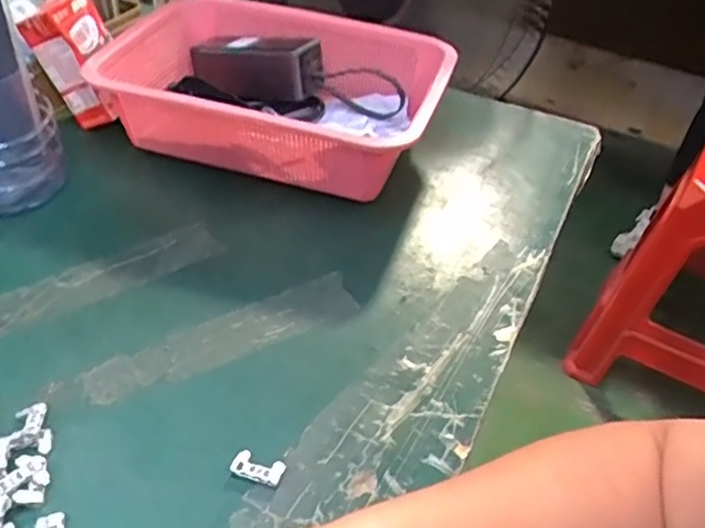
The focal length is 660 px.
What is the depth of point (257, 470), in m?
0.386
